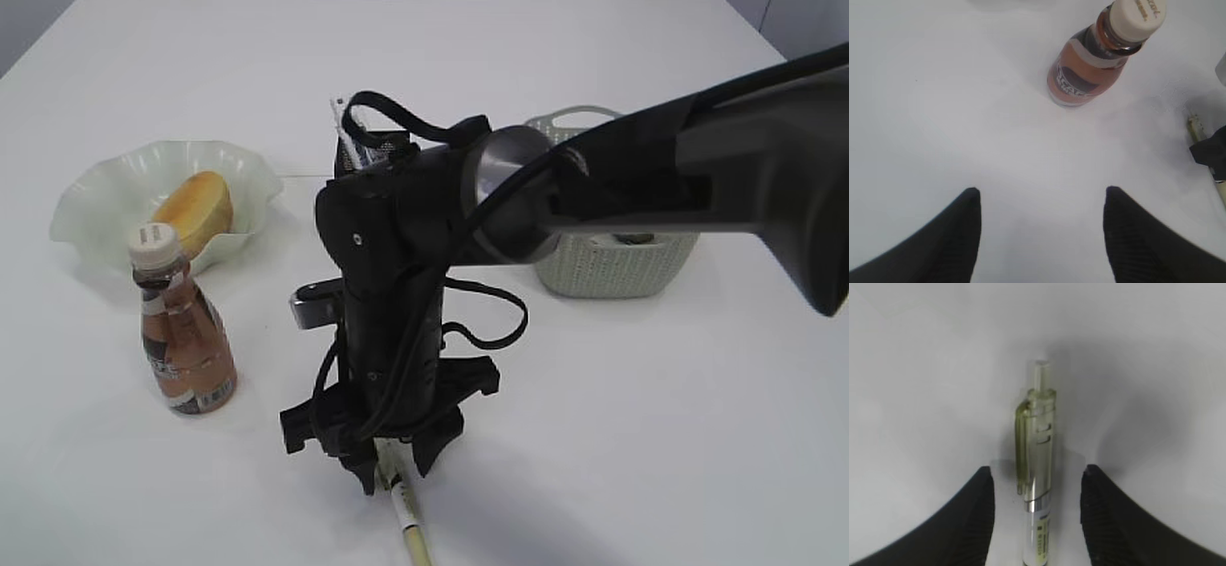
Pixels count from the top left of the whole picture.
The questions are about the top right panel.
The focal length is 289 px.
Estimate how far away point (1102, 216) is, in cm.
31.6
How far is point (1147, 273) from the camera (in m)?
0.079
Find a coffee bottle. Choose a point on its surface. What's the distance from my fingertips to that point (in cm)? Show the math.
Where the fingertips would meet: pixel (1043, 208), depth ~ 12.0 cm
Coffee bottle: pixel (1100, 56), depth ~ 21.3 cm
Ahead = object depth - fingertip depth = 21.3 - 12.0 = 9.3 cm
Right of the fingertips ~ 4.4 cm
Down from the fingertips ~ -8.7 cm
Total distance = sqrt(ahead**2 + right**2 + down**2) = sqrt(9.3**2 + 4.4**2 + (-8.7)**2) = 13.5 cm
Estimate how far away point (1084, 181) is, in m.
0.318
